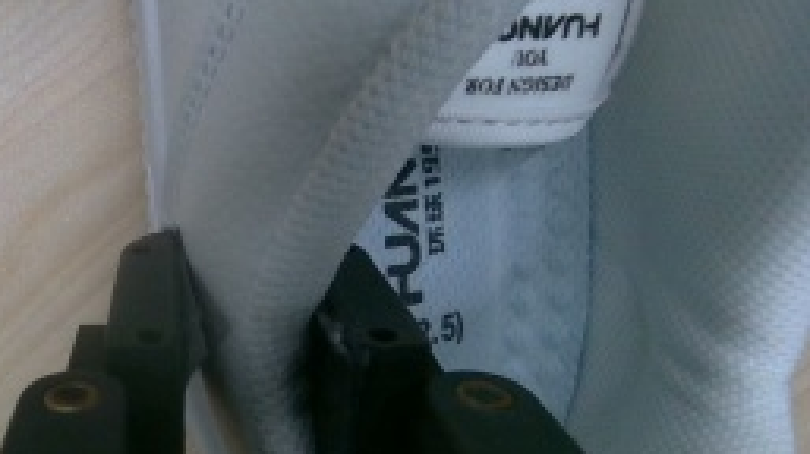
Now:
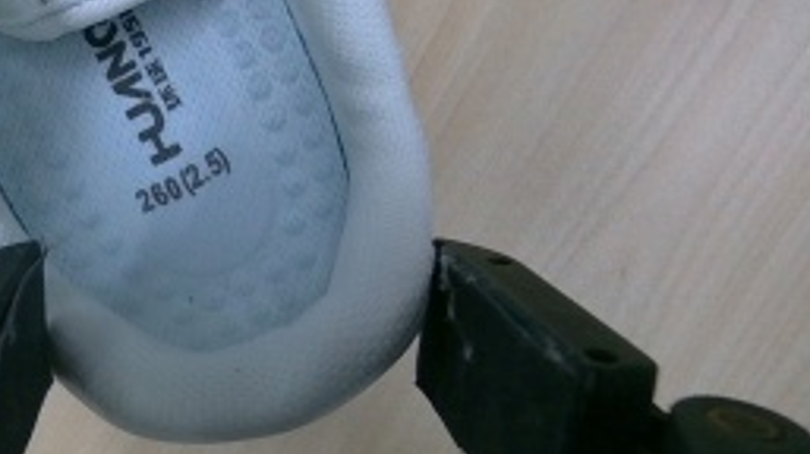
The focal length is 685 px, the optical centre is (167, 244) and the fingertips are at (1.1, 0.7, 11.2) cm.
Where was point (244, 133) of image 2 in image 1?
[491, 307]
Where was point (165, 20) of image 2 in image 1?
[466, 157]
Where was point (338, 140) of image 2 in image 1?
[582, 354]
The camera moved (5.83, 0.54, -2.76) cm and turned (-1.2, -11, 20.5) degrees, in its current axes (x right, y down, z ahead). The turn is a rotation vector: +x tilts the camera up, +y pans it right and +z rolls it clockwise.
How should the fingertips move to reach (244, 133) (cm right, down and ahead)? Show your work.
Match in image 1: (491, 307)
Lens distortion: small
Corrected for the turn = (491, 307) rotated by (1.2, 11, -20.5) degrees = (667, 143)
Shift in x = 667 - 244 = 423 px
Pixels from centre = 667 - 167 = 500 px
Depth = (focal length × move right - pixels from centre × move ahead) / shift = (685 × 5.83 - 500 × (-2.76)) / 423 = (3993.55 - (-1380)) / 423 = 5373.55 / 423 = 12.7 cm
Right of the camera = (x - centre x) × depth / focal length = (244 - 167) × 12.7 / 685 = 1.4 cm
Down from the camera = (y - centre y) × depth / focal length = (133 - 244) × 12.7 / 685 = -2.1 cm
Offset = (right, down, depth) - fingertips = (1.4, -2.1, 12.7) - (1.1, 0.7, 11.2) = (0.3, -2.8, 1.5) cm
Between the fingers? no
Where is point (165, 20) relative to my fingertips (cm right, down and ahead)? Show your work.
Match in image 1: (466, 157)
Lens distortion: small
Corrected for the turn = (466, 157) rotated by (1.2, 11, -20.5) degrees = (578, -3)
Shift in x = 578 - 165 = 413 px
Pixels from centre = 578 - 167 = 411 px
Depth = (focal length × move right - pixels from centre × move ahead) / shift = (685 × 5.83 - 411 × (-2.76)) / 413 = (3993.55 - (-1134.36)) / 413 = 5127.91 / 413 = 12.4 cm
Right of the camera = (x - centre x) × depth / focal length = (165 - 167) × 12.4 / 685 = 0.0 cm
Down from the camera = (y - centre y) × depth / focal length = (20 - 244) × 12.4 / 685 = -4.1 cm
Offset = (right, down, depth) - fingertips = (0.0, -4.1, 12.4) - (1.1, 0.7, 11.2) = (-1.1, -4.8, 1.2) cm
Between the fingers? no
